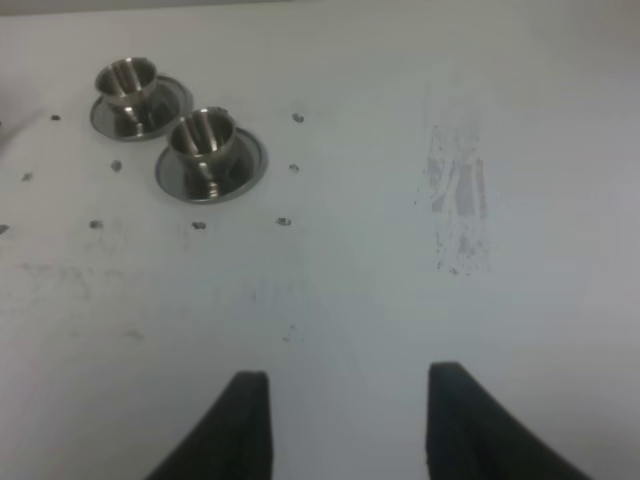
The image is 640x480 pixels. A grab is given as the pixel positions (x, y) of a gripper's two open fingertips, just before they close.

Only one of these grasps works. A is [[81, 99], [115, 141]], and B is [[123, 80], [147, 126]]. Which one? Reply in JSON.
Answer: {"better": "B", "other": "slips"}

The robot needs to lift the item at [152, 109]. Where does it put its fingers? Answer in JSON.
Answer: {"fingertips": [[94, 114], [178, 87]]}

